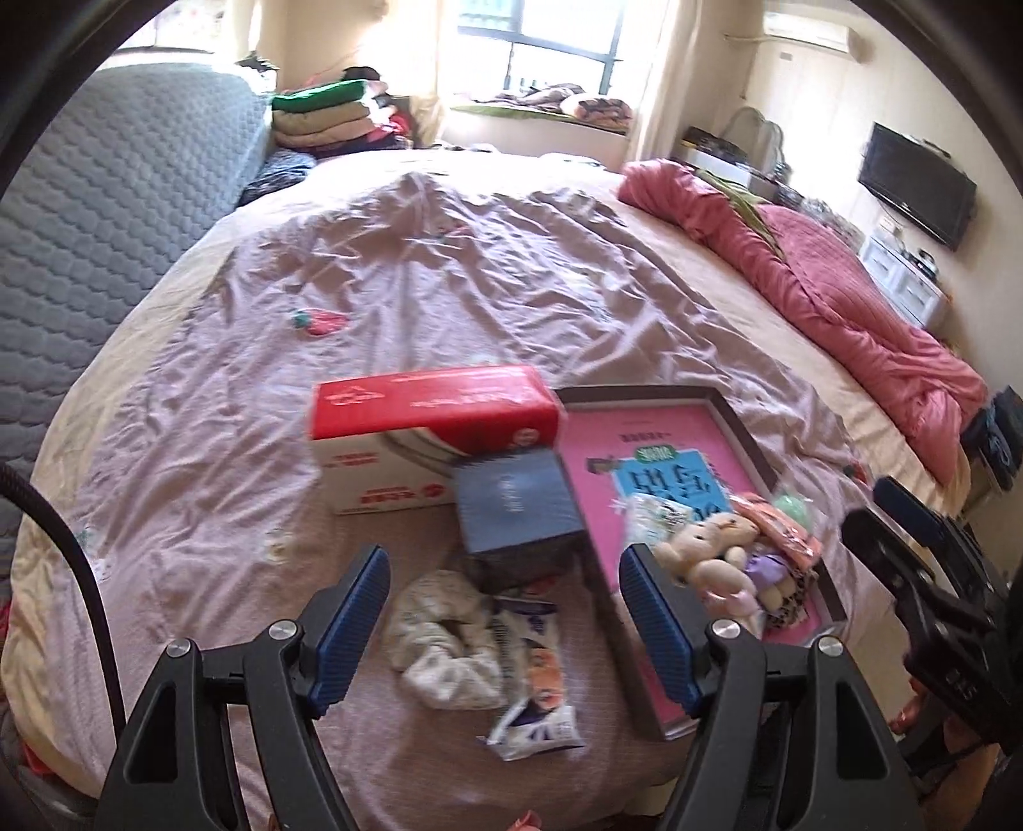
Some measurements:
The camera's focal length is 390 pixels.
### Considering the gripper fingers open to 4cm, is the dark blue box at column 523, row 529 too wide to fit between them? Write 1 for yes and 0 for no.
1

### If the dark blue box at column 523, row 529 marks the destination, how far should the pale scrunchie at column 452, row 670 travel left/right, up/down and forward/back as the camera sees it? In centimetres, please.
Right by 4.0cm; up by 7.3cm; forward by 4.5cm

